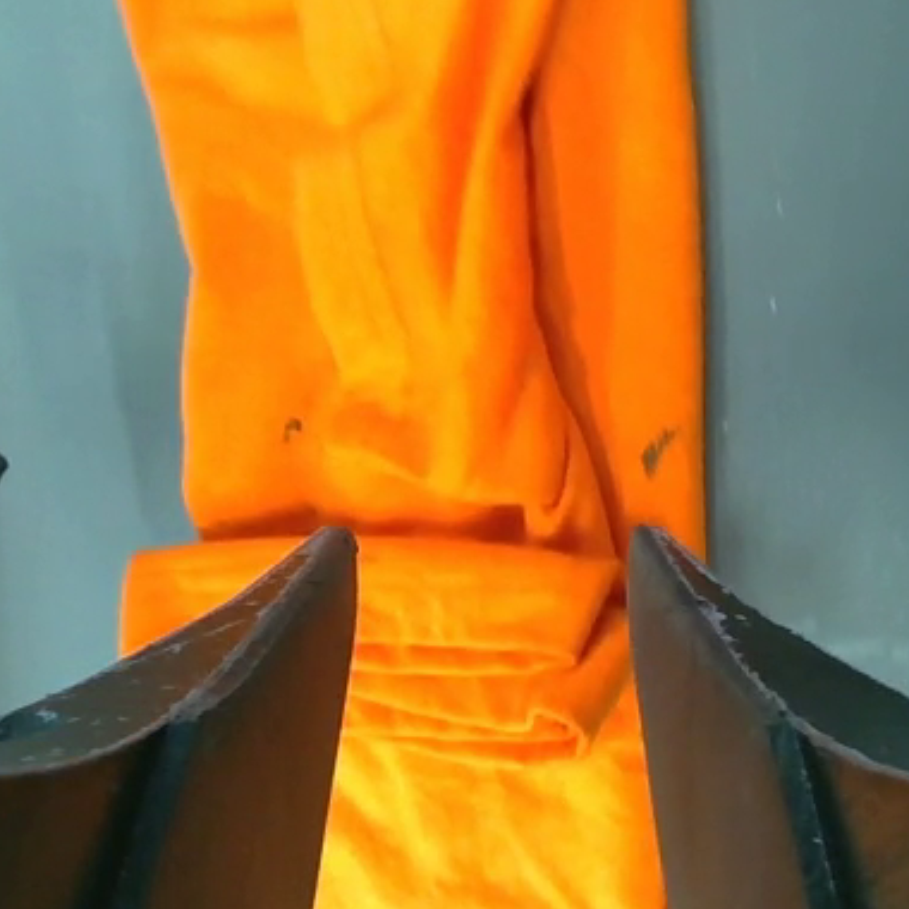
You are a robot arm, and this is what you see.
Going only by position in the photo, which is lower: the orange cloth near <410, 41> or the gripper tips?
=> The gripper tips are lower in the photo.
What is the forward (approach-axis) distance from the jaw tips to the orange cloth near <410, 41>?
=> 0.111 metres forward.
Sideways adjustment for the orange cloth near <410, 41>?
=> It's 0.018 metres to the left.
